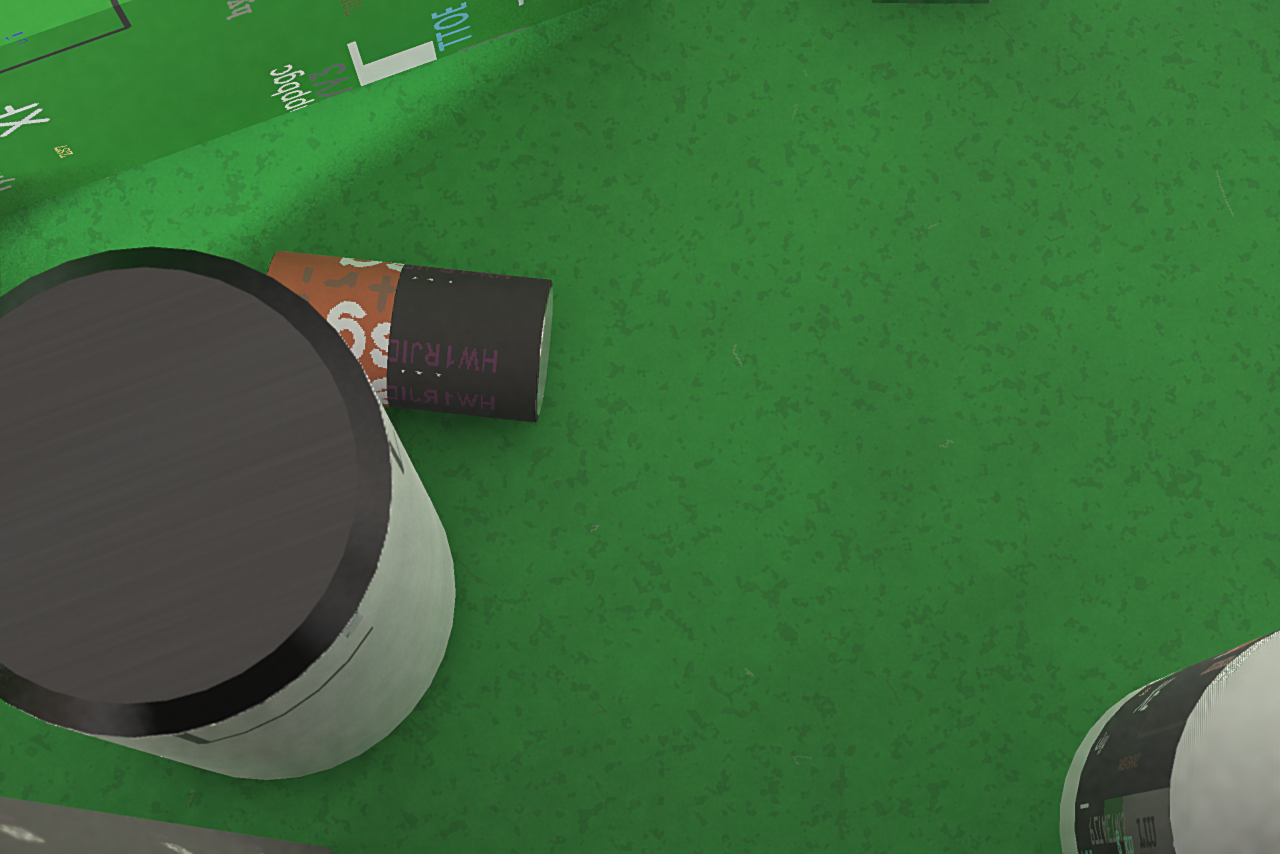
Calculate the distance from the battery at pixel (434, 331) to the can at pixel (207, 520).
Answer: They're about 11.0cm apart.
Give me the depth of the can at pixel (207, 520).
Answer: Maybe 30.4cm.
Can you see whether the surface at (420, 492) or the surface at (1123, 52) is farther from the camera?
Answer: I think the surface at (1123, 52).
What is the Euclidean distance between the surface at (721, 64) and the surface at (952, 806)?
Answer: Just about 14.6cm.
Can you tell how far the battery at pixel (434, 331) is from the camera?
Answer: 40.8cm, roughly.
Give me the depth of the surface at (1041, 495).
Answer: Around 42.9cm.
